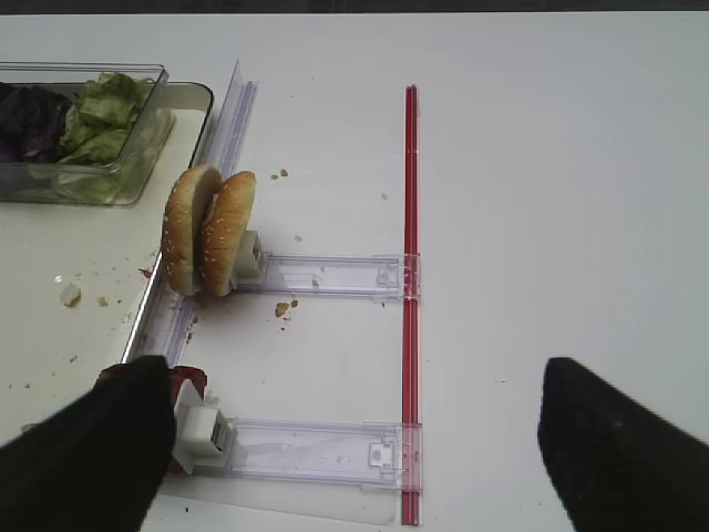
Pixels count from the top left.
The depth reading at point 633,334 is 36.8cm.
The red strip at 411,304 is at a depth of 38.7cm.
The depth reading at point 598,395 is 9.7cm.
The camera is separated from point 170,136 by 50.8cm.
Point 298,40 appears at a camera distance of 58.3cm.
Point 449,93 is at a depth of 52.1cm.
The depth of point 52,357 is 37.7cm.
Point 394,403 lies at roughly 34.6cm from the camera.
